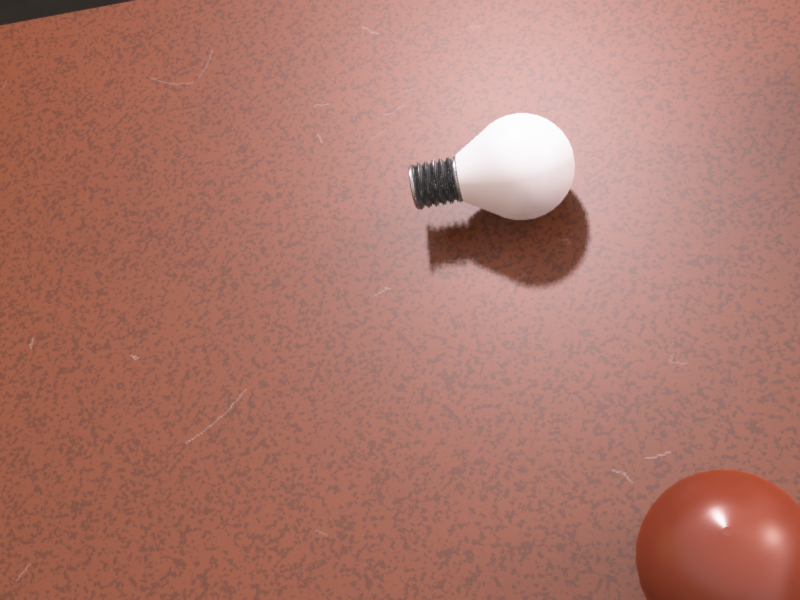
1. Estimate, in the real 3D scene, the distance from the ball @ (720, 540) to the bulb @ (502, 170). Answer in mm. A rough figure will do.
around 121 mm
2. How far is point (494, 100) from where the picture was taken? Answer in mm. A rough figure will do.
around 358 mm
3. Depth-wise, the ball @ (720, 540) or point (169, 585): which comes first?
the ball @ (720, 540)
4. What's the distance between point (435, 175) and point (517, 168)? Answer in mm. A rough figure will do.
around 26 mm
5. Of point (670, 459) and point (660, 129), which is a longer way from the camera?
point (660, 129)
